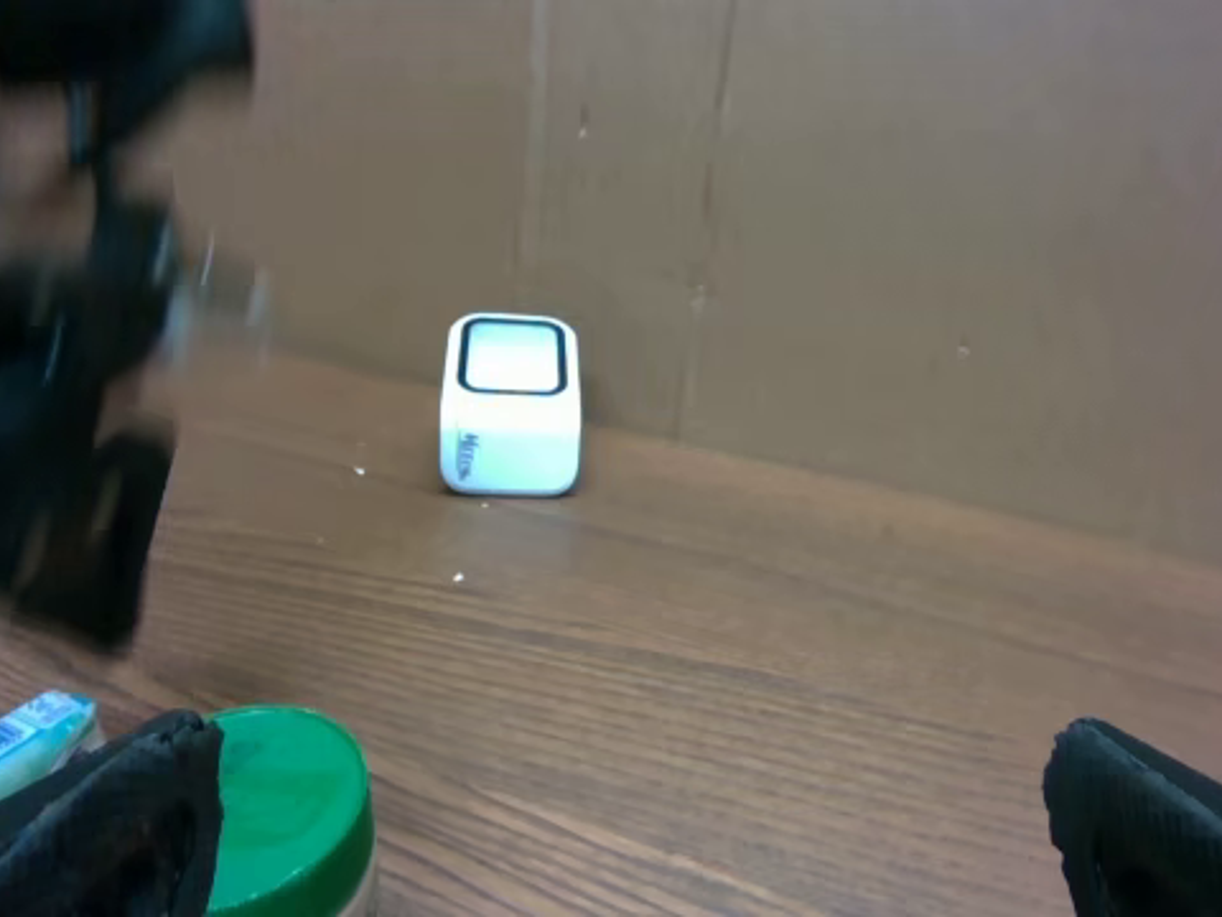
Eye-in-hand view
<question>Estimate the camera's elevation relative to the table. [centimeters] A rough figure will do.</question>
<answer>26 cm</answer>
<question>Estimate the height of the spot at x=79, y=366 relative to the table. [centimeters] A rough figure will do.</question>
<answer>18 cm</answer>
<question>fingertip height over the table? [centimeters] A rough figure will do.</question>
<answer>19 cm</answer>
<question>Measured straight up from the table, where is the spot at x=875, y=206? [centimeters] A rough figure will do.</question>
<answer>20 cm</answer>
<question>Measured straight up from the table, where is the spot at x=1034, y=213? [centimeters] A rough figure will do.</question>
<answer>21 cm</answer>
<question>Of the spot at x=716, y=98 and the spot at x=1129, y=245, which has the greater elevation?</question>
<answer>the spot at x=716, y=98</answer>
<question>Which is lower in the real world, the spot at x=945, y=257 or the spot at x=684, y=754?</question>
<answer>the spot at x=684, y=754</answer>
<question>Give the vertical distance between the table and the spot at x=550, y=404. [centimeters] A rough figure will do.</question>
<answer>6 cm</answer>
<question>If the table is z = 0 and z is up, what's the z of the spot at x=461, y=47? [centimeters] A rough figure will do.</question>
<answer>27 cm</answer>
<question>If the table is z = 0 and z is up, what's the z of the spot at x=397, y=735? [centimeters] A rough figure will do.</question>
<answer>0 cm</answer>
